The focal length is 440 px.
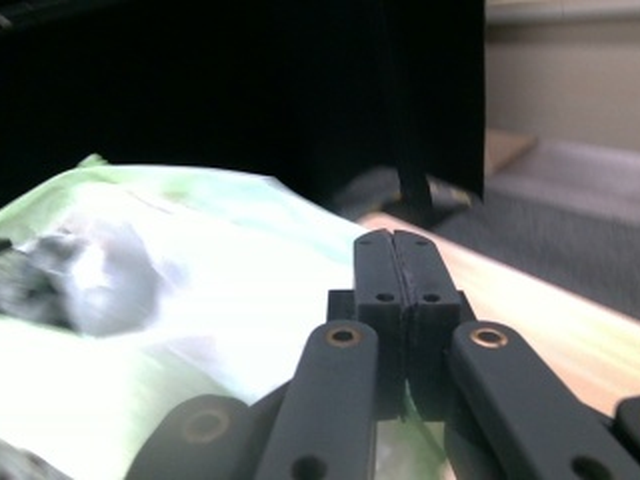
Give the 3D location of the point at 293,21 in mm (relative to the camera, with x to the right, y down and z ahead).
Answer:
(-85, -716, 1423)

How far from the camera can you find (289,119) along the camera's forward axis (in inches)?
59.91

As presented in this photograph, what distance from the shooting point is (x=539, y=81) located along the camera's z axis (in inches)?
57.28

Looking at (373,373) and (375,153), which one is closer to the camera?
(373,373)

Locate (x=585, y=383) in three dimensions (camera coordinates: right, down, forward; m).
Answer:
(0.234, 0.126, 0.365)

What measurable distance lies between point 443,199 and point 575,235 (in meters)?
0.583

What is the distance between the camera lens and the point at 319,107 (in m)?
1.577

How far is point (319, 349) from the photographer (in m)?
0.068

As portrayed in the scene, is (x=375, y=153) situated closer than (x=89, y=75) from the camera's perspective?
No

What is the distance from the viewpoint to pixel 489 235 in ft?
5.273

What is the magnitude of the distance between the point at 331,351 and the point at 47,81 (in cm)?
127.3

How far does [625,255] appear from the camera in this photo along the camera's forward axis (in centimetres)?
133.2

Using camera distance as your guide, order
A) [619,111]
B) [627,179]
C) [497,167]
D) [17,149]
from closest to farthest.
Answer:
[17,149] → [619,111] → [627,179] → [497,167]

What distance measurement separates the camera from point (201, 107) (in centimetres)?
133.0

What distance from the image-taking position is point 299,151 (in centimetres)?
159.2

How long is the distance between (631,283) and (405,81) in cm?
97.8

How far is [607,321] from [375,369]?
44.7 cm

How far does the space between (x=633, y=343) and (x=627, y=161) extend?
1.707m

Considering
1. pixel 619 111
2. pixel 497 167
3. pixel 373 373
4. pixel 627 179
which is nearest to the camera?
pixel 373 373

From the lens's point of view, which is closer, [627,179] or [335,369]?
[335,369]

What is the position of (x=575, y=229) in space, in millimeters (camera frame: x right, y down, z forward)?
(921, -40, 1496)

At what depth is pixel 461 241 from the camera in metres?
1.627

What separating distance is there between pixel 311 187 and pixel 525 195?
88.6cm
